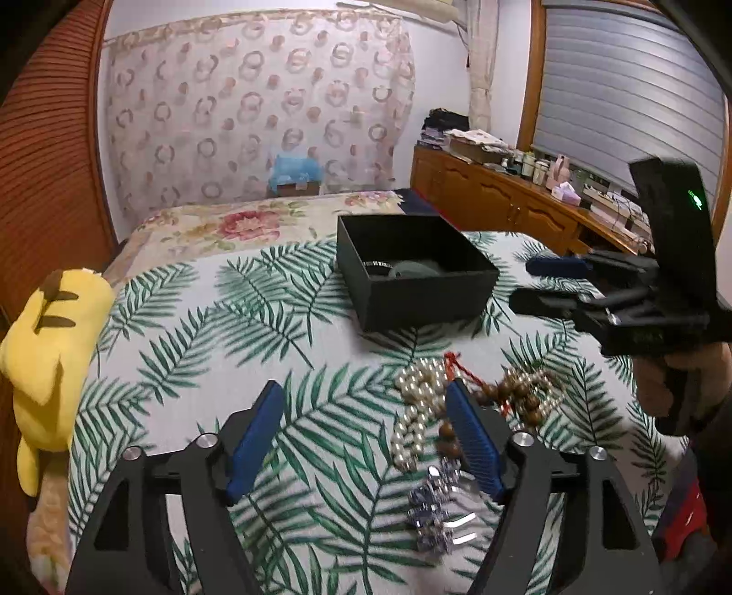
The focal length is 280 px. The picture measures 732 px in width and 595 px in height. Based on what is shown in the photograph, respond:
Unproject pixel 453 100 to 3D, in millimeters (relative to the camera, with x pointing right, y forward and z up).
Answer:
(745, 1809, 1793)

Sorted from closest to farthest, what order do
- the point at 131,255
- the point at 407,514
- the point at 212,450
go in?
the point at 212,450 → the point at 407,514 → the point at 131,255

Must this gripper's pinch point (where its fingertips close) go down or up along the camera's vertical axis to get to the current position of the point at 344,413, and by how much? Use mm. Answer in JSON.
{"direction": "down", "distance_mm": 35}

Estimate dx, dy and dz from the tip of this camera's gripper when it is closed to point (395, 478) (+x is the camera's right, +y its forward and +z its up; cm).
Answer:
(1.9, 1.9, -6.7)

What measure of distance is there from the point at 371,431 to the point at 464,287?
14.3 centimetres

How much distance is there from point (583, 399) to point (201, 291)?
0.40m

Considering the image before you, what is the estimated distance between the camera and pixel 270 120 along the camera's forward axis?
1.56 meters

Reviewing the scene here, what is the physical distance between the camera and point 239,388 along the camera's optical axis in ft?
0.61

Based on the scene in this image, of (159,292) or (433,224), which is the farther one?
(433,224)

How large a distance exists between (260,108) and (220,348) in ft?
6.54

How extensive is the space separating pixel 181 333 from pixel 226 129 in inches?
76.37

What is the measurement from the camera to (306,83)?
1.46 m

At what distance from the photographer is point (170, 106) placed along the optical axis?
45.54 inches

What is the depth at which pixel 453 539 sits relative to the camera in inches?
4.65

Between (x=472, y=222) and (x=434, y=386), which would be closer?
(x=434, y=386)

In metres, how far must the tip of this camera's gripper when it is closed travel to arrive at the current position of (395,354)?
0.10

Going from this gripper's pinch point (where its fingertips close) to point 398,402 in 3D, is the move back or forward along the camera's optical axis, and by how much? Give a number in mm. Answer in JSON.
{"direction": "forward", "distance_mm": 63}

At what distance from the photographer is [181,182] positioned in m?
1.54

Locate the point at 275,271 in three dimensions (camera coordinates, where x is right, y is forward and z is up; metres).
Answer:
(-0.100, 0.300, 0.044)

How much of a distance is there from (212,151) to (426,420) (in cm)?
209.9

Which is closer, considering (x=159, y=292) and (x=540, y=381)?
(x=540, y=381)

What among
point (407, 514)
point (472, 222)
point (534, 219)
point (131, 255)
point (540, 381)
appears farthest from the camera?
point (472, 222)

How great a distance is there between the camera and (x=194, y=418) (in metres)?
0.16

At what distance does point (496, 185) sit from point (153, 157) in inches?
90.07

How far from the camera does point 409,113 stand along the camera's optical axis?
1.84 meters

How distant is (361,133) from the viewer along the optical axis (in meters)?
1.83

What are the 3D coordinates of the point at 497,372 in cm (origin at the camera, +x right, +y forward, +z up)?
(11.3, 22.0, -5.3)
